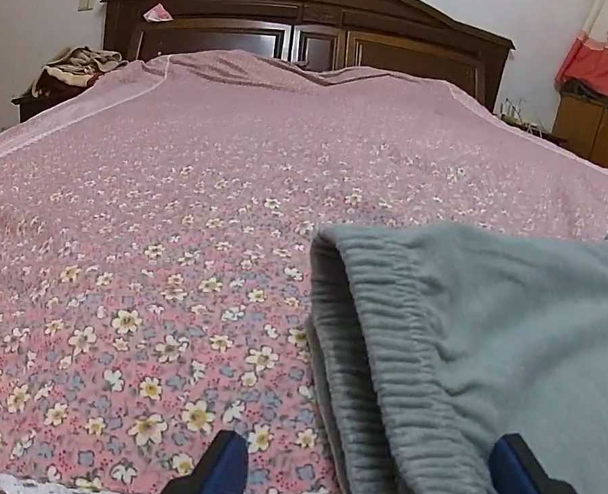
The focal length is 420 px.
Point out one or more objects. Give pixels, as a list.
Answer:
- ribbed elastic waistband [404, 375]
- pink floral bedspread [114, 247]

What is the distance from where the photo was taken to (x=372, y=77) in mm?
1814

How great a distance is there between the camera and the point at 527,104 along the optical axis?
2.38 metres

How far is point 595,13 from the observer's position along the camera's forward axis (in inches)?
79.62

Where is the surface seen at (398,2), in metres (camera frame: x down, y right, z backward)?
(-1.424, 0.461, -2.044)

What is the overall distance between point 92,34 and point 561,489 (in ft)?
8.89

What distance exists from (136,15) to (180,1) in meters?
0.25

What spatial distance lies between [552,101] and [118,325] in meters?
2.98

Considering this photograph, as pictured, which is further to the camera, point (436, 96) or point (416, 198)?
point (436, 96)

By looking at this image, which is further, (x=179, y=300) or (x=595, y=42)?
(x=595, y=42)

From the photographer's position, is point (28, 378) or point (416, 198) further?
point (416, 198)

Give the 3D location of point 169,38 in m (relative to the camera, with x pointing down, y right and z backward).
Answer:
(-1.141, -0.743, -1.965)

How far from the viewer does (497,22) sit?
2.15 meters

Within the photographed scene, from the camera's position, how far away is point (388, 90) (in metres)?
1.69

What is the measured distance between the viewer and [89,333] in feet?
0.66

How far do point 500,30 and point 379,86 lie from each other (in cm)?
120.0

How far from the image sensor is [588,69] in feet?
6.74

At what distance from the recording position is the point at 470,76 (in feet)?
7.20
